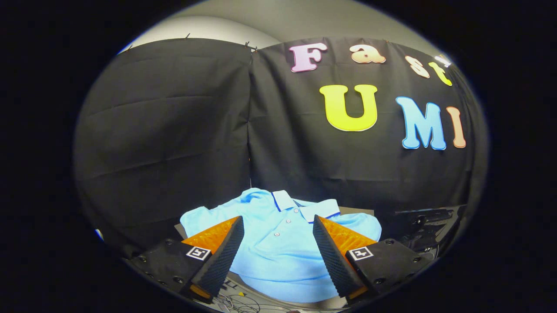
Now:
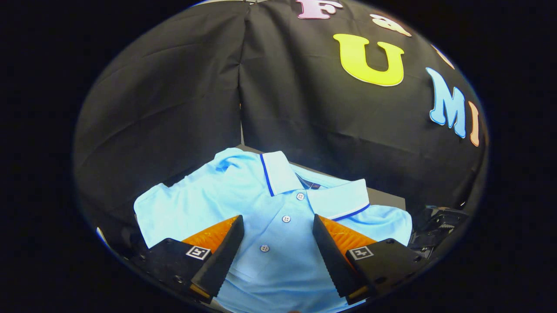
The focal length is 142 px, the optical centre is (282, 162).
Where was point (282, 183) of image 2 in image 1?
[284, 204]
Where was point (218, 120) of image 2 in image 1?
[231, 171]
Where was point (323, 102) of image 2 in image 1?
[315, 154]
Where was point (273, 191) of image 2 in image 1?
[280, 208]
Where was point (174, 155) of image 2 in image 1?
[192, 195]
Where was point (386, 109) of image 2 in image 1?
[366, 151]
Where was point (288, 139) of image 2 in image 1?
[290, 187]
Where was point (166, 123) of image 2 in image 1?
[188, 167]
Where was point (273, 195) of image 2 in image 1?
[280, 211]
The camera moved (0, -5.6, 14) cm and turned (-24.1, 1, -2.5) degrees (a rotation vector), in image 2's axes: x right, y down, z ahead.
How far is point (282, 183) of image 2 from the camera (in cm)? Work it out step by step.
Same point in image 1: (284, 204)
Lens distortion: too large to triangulate
Depth by eye ≈ 18.9 cm
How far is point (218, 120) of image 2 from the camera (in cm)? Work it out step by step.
Same point in image 1: (231, 171)
Lens distortion: too large to triangulate
Depth by eye ≈ 62.6 cm
